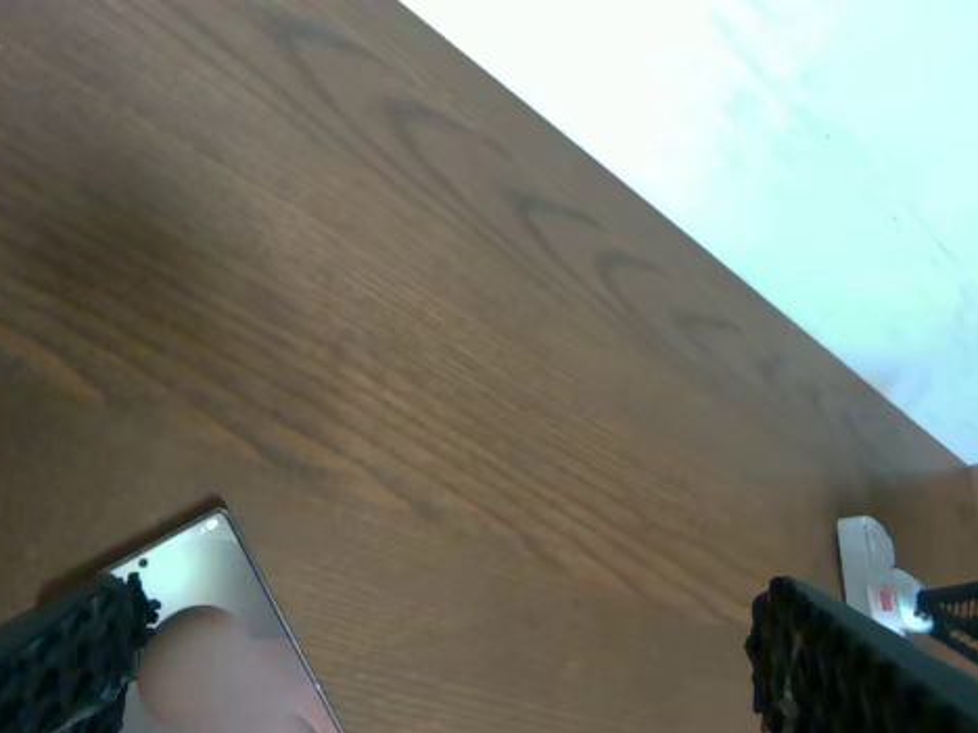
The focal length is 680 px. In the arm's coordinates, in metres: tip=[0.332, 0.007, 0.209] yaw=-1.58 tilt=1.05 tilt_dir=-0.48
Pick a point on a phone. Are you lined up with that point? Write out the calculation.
Phone: at (224, 690)
Where the gripper would land, going straight down: (86, 653)
Gap right in the picture ≈ 0.051 m
Gap up in the picture ≈ -0.012 m
Picture right, in the arm's axes = (cos(yaw), sin(yaw)) = (cos(-1.58), sin(-1.58)) = (-0.009, -1.000)
Picture up, in the arm's axes = (-sin(yaw), cos(yaw)) = (1.000, -0.009)
Move = gap right × picture right + gap up × picture up = 0.051 × (-0.009, -1.000) + (-0.012) × (1.000, -0.009) = (-0.012, -0.051) m
Target = tip + move = (0.332, 0.007) + (-0.012, -0.051) = (0.320, -0.044) m
Length of the move = √((-0.012)² + (-0.051)²) = 0.052 m
Lined up (within 0.02 m)? 0.052 ≥ 0.02, so no
